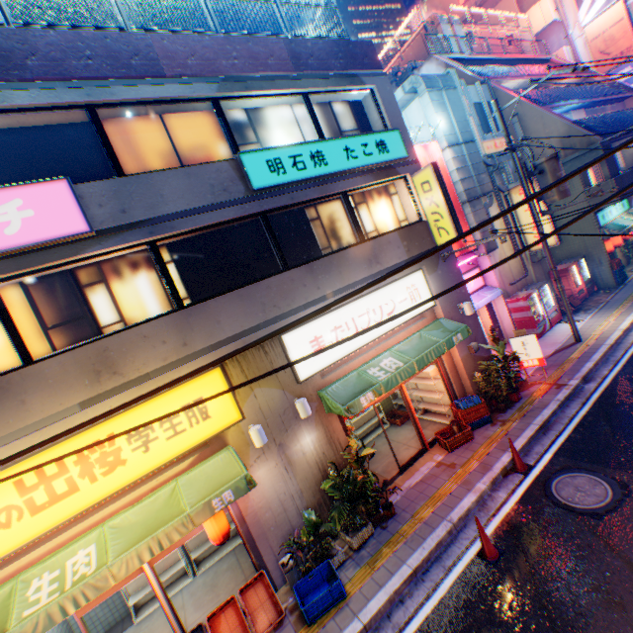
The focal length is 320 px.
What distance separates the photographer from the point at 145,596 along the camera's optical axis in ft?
28.0

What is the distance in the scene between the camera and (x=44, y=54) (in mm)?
6184

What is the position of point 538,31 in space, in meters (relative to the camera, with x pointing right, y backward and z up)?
(20.45, -29.16, 26.29)

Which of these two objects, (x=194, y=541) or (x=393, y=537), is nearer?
(x=393, y=537)

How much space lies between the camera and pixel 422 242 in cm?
1046

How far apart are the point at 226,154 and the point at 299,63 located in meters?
3.52

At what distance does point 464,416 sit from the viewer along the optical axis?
10.0 meters

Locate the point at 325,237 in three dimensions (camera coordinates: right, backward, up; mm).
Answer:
(281, -9477, 2354)

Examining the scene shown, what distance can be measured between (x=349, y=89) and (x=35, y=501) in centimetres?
1268

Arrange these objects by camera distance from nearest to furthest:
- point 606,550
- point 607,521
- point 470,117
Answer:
1. point 606,550
2. point 607,521
3. point 470,117

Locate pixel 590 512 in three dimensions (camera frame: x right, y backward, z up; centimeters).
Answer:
(551, -636, -394)

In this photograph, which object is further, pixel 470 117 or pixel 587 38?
pixel 587 38

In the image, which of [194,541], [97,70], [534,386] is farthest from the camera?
[534,386]

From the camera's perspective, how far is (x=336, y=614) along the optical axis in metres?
6.23

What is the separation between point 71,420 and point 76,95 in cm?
640

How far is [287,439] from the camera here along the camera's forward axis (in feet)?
25.8

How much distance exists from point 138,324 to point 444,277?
30.1 feet

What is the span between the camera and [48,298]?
248 inches

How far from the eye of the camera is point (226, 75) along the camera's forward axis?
7957 millimetres

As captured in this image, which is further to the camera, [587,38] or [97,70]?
[587,38]

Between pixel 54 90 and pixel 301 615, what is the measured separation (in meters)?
11.6

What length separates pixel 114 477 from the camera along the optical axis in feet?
19.8

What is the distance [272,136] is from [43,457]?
358 inches
